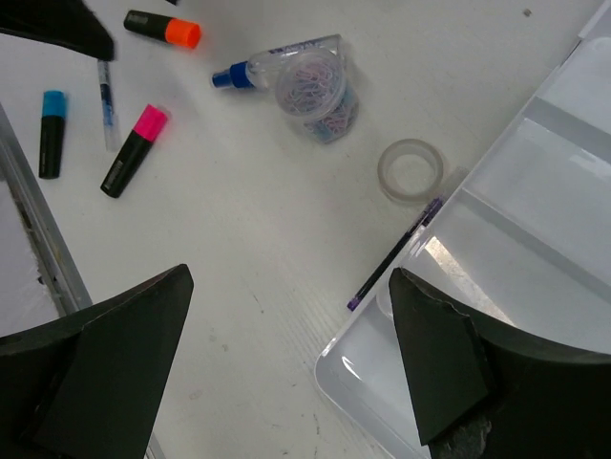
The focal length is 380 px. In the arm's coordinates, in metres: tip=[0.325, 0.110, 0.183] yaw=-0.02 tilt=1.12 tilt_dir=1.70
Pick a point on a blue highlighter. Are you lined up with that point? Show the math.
Blue highlighter: at (53, 99)
Going straight down, the gripper lands at: (358, 296)
Offset right in the image ≈ -0.353 m
Offset up in the image ≈ 0.231 m
Image right, in the arm's axes = (cos(yaw), sin(yaw)) = (cos(-0.02), sin(-0.02)) = (1.000, -0.020)
Image up, in the arm's axes = (-sin(yaw), cos(yaw)) = (0.020, 1.000)
Move = offset right × image right + offset up × image up = -0.353 × (1.000, -0.020) + 0.231 × (0.020, 1.000) = (-0.348, 0.238) m
Goal = tip + move = (0.325, 0.110) + (-0.348, 0.238) = (-0.023, 0.348) m
Length of the move = √((-0.348)² + 0.238²) = 0.422 m
Lined up (within 0.02 m)? 0.422 ≥ 0.02, so no
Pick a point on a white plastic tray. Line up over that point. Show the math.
White plastic tray: at (516, 246)
Going straight down, the gripper lands at: (358, 296)
Offset right in the image ≈ 0.118 m
Offset up in the image ≈ 0.035 m
Image right, in the arm's axes = (cos(yaw), sin(yaw)) = (cos(-0.02), sin(-0.02)) = (1.000, -0.020)
Image up, in the arm's axes = (-sin(yaw), cos(yaw)) = (0.020, 1.000)
Move = offset right × image right + offset up × image up = 0.118 × (1.000, -0.020) + 0.035 × (0.020, 1.000) = (0.119, 0.033) m
Goal = tip + move = (0.325, 0.110) + (0.119, 0.033) = (0.444, 0.143) m
Length of the move = √(0.119² + 0.033²) = 0.123 m
Lined up before moving (within 0.02 m)? 0.123 ≥ 0.02, so no
